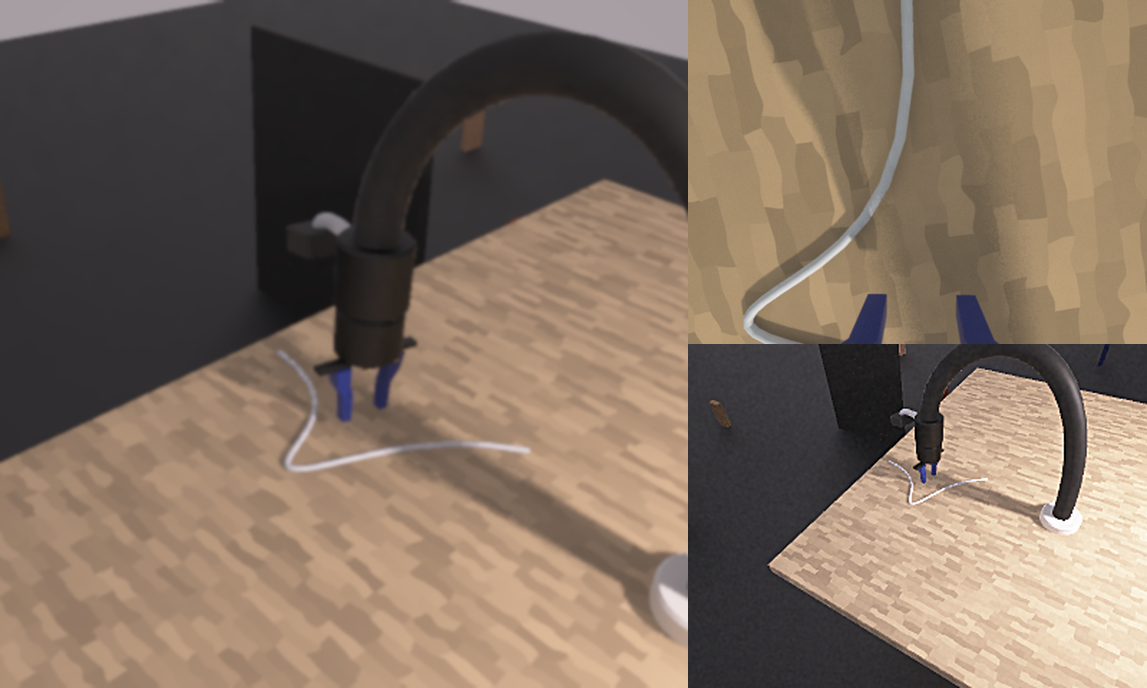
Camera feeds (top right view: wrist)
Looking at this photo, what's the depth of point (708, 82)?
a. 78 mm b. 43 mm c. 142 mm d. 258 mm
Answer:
c
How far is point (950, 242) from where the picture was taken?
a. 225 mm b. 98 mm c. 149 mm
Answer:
c
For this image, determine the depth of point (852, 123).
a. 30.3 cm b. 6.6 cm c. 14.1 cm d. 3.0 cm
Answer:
c
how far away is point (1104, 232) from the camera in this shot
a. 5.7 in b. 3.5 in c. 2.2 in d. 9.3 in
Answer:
a
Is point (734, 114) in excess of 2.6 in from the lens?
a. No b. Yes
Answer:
b
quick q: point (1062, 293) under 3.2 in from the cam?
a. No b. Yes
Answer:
a
